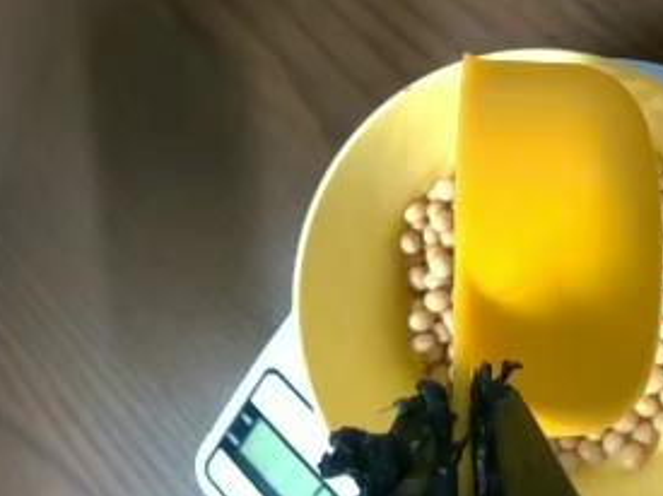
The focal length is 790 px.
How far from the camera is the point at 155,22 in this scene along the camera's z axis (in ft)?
1.09

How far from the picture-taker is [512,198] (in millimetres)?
114

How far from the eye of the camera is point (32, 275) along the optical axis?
36.7 centimetres

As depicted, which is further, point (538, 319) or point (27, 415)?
point (27, 415)

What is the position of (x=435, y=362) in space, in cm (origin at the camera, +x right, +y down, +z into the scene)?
(2.9, 3.2, 21.9)

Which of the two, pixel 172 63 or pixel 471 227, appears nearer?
pixel 471 227

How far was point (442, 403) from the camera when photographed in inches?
3.48

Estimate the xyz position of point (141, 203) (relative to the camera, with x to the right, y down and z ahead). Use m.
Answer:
(-0.077, -0.019, 0.337)

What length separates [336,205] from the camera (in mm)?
204

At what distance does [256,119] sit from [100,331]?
0.376 feet

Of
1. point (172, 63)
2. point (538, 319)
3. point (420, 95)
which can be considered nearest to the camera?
point (538, 319)

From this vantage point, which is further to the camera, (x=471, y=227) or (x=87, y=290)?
(x=87, y=290)

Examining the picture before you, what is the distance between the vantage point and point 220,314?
1.041ft

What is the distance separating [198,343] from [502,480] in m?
0.26

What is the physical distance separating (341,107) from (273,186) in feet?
0.13

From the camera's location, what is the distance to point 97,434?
349mm

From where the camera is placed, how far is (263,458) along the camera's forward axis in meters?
0.29

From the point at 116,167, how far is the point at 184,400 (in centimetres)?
10.1

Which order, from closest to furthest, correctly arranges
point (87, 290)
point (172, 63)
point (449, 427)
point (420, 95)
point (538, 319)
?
1. point (449, 427)
2. point (538, 319)
3. point (420, 95)
4. point (172, 63)
5. point (87, 290)

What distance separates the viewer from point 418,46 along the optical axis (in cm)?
27.5

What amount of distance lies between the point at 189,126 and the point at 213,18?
45 millimetres

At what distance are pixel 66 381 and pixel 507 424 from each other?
30.7 cm

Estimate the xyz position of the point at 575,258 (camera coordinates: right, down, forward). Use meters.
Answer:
(0.036, 0.002, 0.113)
